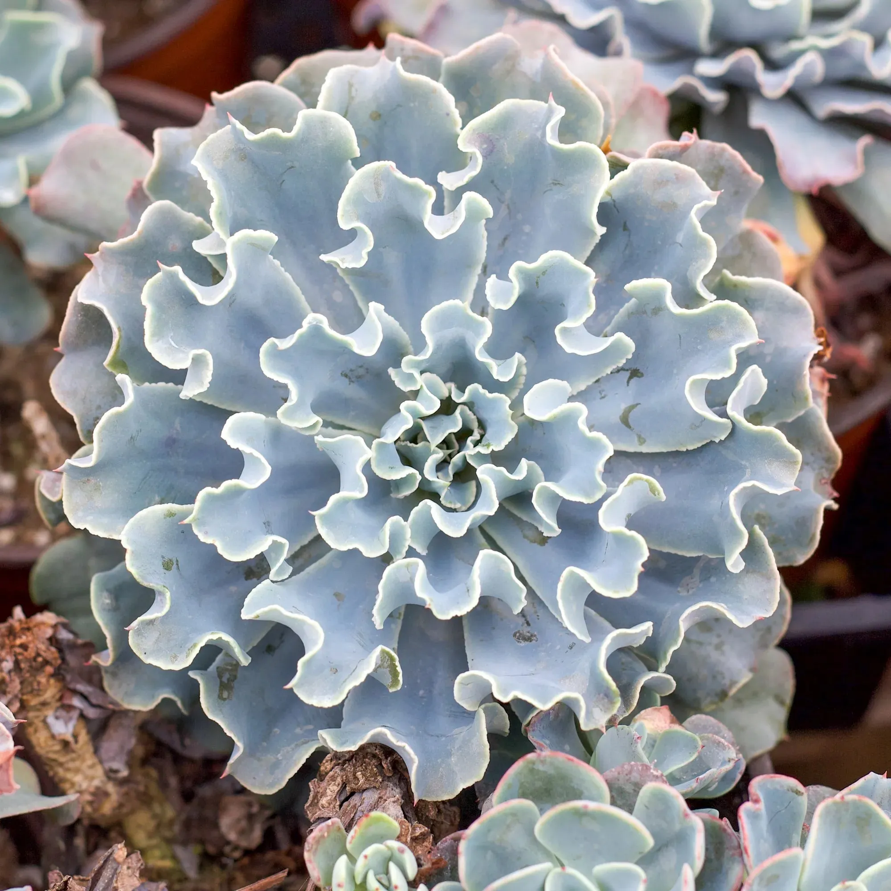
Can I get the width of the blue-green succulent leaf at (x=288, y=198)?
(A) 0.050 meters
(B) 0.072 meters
(A)

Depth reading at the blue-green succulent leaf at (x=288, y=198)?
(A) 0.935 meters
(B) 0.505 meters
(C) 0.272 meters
(B)

